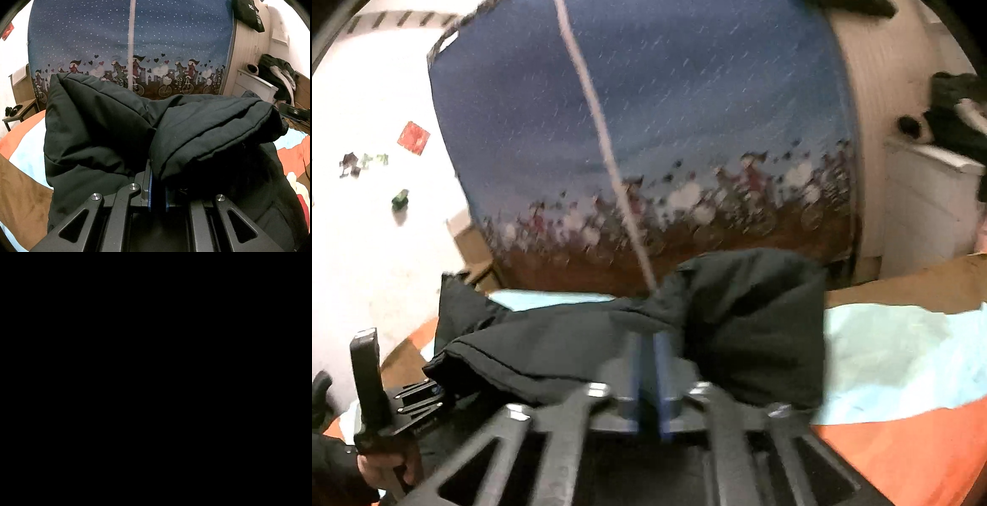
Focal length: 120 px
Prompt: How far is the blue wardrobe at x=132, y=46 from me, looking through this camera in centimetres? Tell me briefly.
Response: It's roughly 55.6 centimetres from the lens.

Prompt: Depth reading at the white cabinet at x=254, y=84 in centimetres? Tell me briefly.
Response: That's 71.6 centimetres.

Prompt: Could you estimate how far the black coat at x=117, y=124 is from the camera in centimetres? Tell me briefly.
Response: I'd say 15.0 centimetres.

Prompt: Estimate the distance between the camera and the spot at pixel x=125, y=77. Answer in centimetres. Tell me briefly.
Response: Looks like 64.9 centimetres.

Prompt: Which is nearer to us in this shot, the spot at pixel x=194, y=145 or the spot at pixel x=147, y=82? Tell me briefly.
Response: Should be the spot at pixel x=194, y=145.

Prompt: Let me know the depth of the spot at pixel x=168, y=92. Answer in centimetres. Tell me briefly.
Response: I'd say 78.3 centimetres.

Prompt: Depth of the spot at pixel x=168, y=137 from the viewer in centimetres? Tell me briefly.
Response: That's 8.8 centimetres.

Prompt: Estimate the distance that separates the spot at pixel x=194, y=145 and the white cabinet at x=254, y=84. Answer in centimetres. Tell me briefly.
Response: Estimated: 108.7 centimetres.

